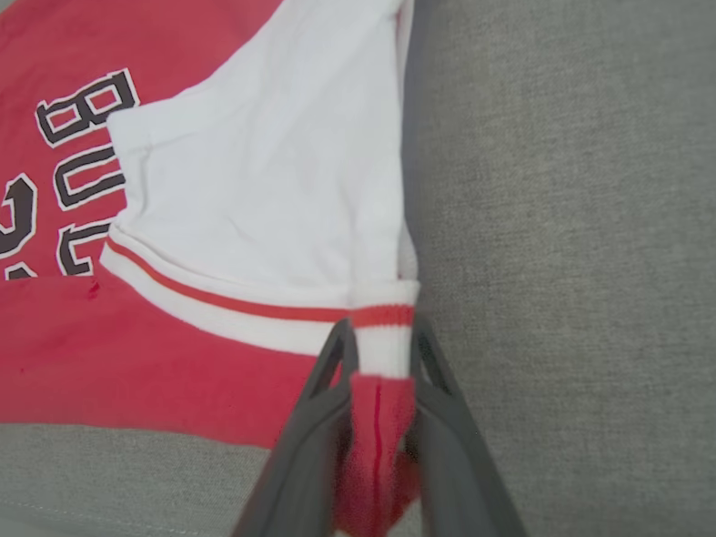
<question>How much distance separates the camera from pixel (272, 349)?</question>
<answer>approximately 5.2 inches</answer>
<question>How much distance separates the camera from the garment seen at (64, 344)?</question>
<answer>approximately 6.8 inches</answer>
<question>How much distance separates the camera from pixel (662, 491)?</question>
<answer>approximately 3.8 inches</answer>
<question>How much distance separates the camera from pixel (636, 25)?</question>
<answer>approximately 4.6 inches</answer>
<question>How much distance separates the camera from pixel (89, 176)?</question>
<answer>approximately 7.5 inches</answer>
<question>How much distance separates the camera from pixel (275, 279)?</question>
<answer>approximately 5.2 inches</answer>
